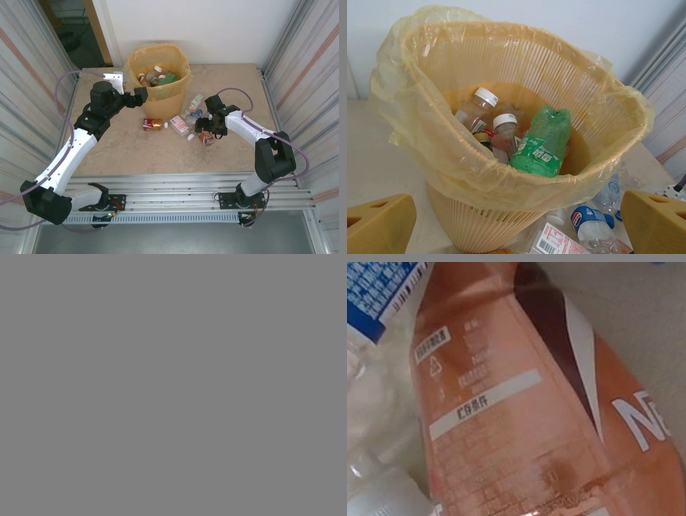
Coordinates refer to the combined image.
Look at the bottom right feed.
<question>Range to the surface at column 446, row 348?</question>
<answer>About 11.2 cm.</answer>
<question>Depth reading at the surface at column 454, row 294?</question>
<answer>About 11.3 cm.</answer>
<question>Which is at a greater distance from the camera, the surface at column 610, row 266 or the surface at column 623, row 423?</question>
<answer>The surface at column 610, row 266.</answer>
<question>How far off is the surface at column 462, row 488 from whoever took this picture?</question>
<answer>About 10.9 cm.</answer>
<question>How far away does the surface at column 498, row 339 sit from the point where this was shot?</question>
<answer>About 10.8 cm.</answer>
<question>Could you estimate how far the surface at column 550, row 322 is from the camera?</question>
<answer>About 11.1 cm.</answer>
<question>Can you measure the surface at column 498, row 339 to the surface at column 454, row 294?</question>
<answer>About 1.4 cm.</answer>
